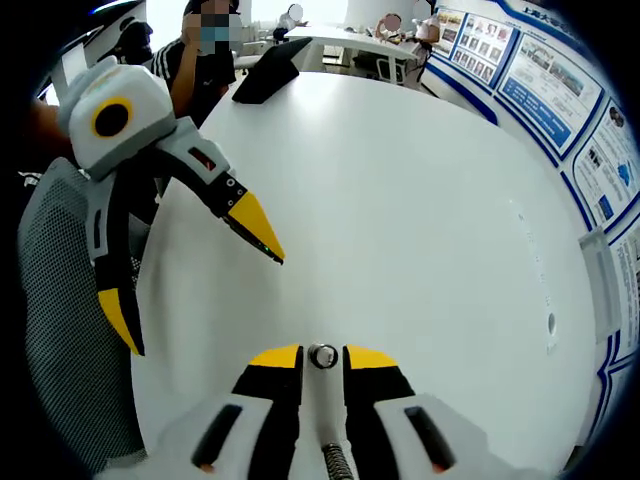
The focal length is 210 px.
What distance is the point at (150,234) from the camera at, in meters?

It's roughly 0.185 meters from the lens.

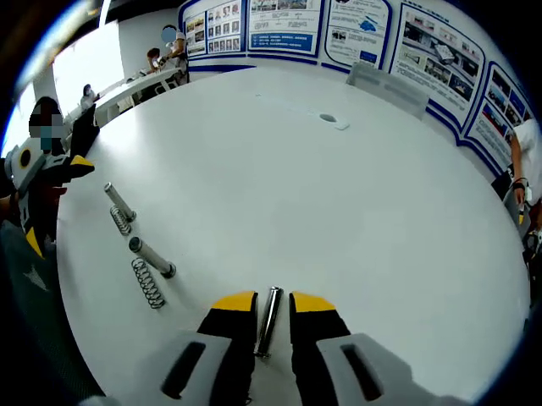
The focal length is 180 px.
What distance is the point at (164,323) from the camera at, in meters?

It's roughly 0.112 meters from the lens.

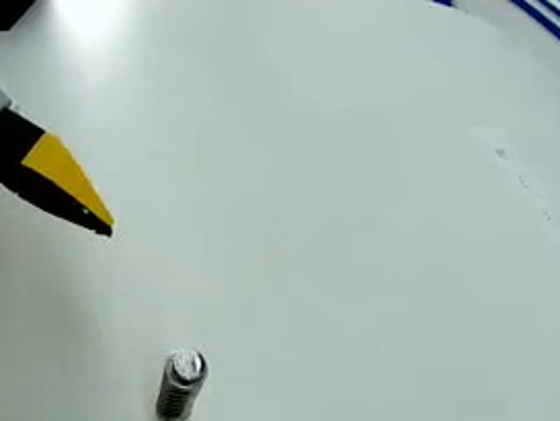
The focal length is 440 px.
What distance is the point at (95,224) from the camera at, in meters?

It's roughly 0.147 meters from the lens.

